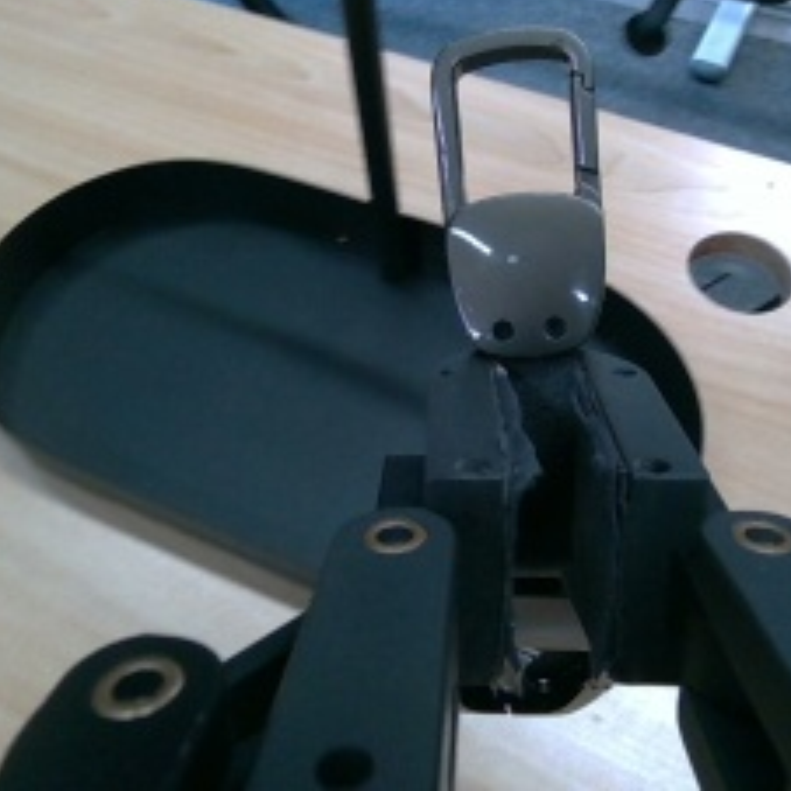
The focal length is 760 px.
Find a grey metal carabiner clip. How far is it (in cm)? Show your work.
Location: (526, 267)
Endpoints: (508, 29), (532, 354)
Apparent span = √((532 - 508)² + (354 - 29)²) = 326 px
True span ≈ 4.6 cm
Depth = focal length × true span / apparent span = 760 × 4.6 / 326 = 10.7 cm
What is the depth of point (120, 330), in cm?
32.7
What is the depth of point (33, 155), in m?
0.391
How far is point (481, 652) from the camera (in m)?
0.081
